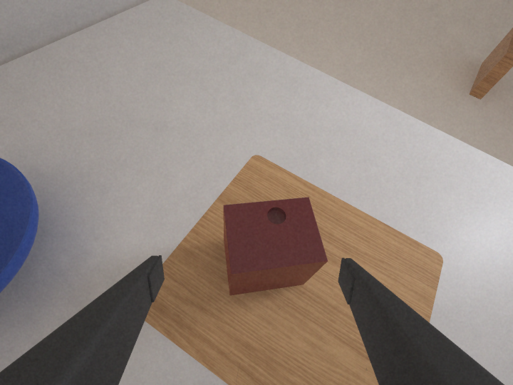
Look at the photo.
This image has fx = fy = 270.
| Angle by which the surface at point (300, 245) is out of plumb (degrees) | 90 |
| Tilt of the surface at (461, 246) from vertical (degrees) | 90 |
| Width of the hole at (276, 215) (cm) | 1.6 |
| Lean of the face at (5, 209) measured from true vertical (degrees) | 60 |
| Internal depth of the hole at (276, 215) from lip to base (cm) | 0.5 |
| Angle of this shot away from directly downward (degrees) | 32 |
